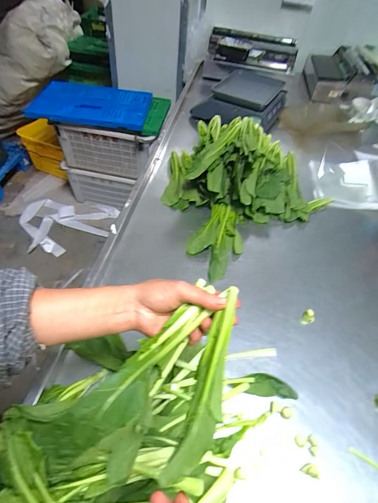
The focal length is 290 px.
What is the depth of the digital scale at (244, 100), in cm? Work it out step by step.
Edges: (193, 106), (277, 119)
Physical span ~ 37.5 cm
Span in pixels = sqrt((277 - 193)**2 + (119 - 106)**2) = 85 px
Depth = focal length * physical span / span in pixels = 290 * 37.5 / 85 = 127.9 cm
